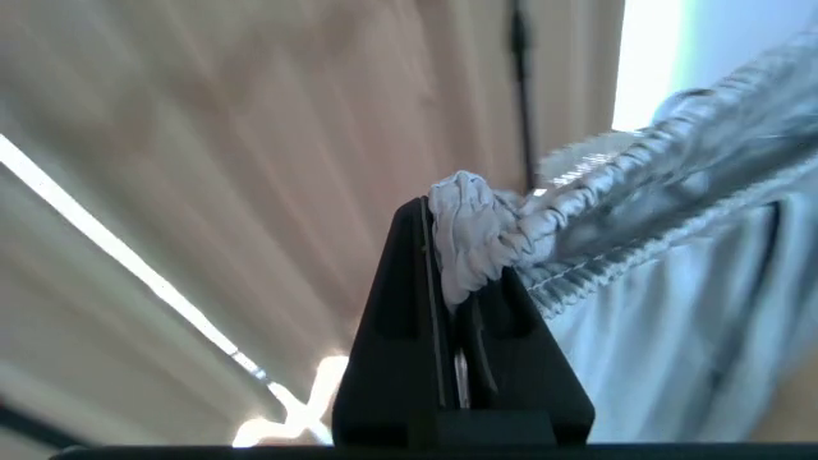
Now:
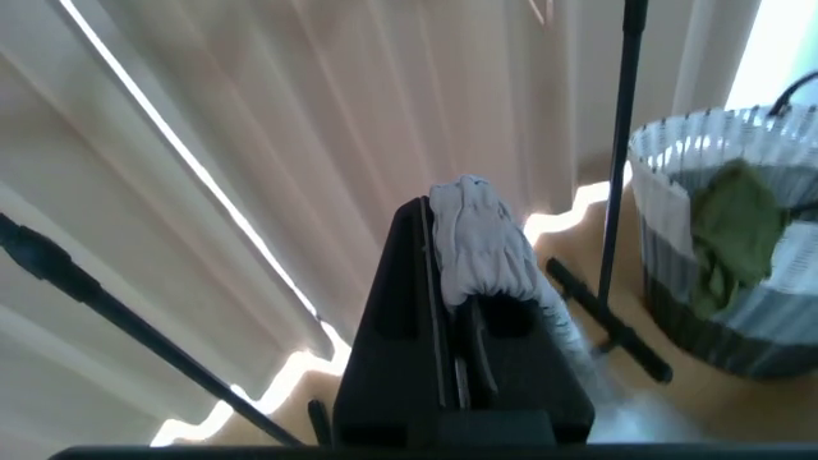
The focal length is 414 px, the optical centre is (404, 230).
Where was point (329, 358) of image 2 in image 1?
[282, 421]
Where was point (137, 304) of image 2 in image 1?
[54, 406]
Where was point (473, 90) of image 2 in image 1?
[389, 135]
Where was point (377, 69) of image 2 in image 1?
[292, 127]
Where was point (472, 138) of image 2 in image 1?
[395, 180]
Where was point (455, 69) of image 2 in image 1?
[369, 118]
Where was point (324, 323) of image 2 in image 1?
[272, 385]
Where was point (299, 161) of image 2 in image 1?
[224, 225]
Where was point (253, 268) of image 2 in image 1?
[187, 342]
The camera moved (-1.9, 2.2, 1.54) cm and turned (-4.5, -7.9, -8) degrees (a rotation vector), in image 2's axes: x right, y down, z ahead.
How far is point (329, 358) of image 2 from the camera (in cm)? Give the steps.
Match in image 1: (282, 421)
Lens distortion: small
Corrected for the turn = (282, 421) rotated by (4.5, 7.9, 8) degrees = (323, 364)
Shift in x = 323 - 329 = -6 px, too small to triangulate
Depth by eye ≈ 110.8 cm
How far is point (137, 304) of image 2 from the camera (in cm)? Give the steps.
Match in image 1: (54, 406)
Lens distortion: small
Corrected for the turn = (54, 406) rotated by (4.5, 7.9, 8) degrees = (133, 314)
Shift in y = 314 - 304 = 10 px
Pixels from centre = 314 - 230 = 84 px
Depth = (focal length · move down - pixels from centre · move ahead) / shift = (414 · 2.2 - 84 · 1.54) / 10 = (910.8 - 129.36) / 10 = 781.44 / 10 = 78.1 cm
